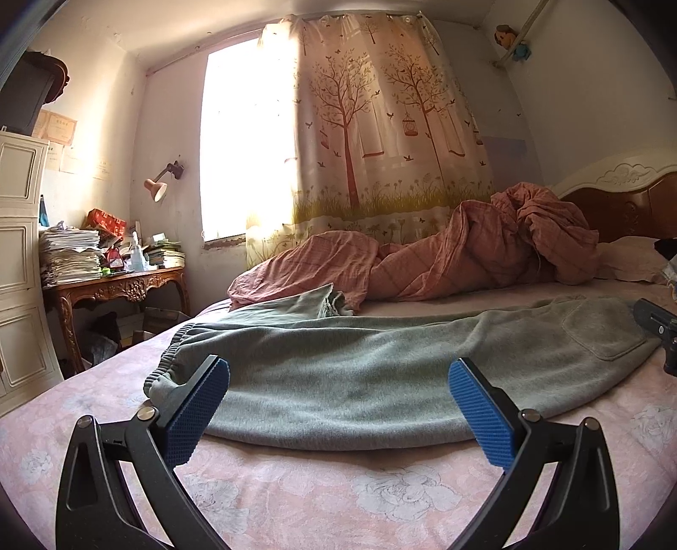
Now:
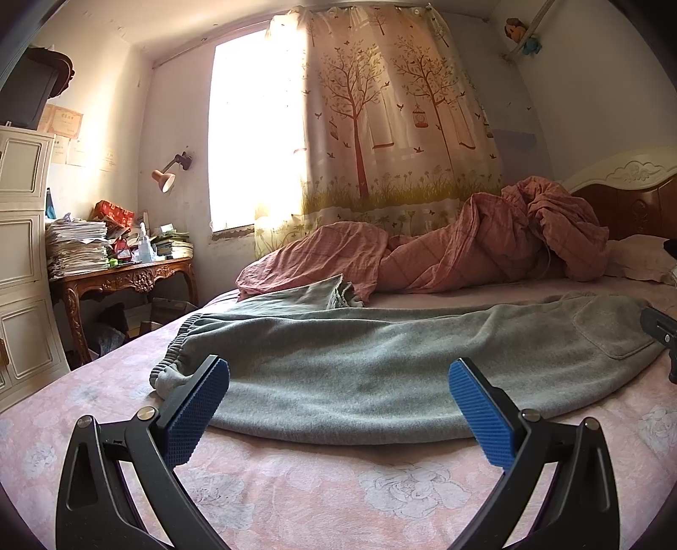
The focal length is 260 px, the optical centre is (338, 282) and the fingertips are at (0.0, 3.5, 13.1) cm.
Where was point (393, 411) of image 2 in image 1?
[384, 417]
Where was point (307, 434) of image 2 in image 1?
[299, 441]
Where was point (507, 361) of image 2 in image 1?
[496, 366]
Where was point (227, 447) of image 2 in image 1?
[221, 454]
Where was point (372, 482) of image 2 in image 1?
[363, 486]
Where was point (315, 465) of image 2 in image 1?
[307, 471]
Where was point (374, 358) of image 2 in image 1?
[364, 366]
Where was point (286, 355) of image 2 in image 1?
[278, 364]
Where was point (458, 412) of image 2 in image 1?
[450, 416]
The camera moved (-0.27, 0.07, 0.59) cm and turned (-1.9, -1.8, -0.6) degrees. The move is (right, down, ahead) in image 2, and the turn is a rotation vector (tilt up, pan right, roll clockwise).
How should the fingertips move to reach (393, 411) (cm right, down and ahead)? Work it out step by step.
Same point in image 1: (384, 417)
Lens distortion: too large to triangulate
Depth by eye ≈ 23.7 cm
Right of the camera ≈ 5.7 cm
Down from the camera ≈ 13.2 cm
Offset = (right, down, depth) - fingertips = (5.7, 13.2, 23.7) - (0.0, 3.5, 13.1) = (5.7, 9.7, 10.6) cm
Between the fingers? no
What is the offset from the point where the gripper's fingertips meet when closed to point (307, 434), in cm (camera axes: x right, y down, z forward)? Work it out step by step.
Same point in image 1: (299, 441)
Lens distortion: too large to triangulate
Depth by eye ≈ 21.3 cm
Right of the camera ≈ -2.9 cm
Down from the camera ≈ 14.4 cm
Offset = (right, down, depth) - fingertips = (-2.9, 14.4, 21.3) - (0.0, 3.5, 13.1) = (-2.9, 10.9, 8.2) cm
Between the fingers? no
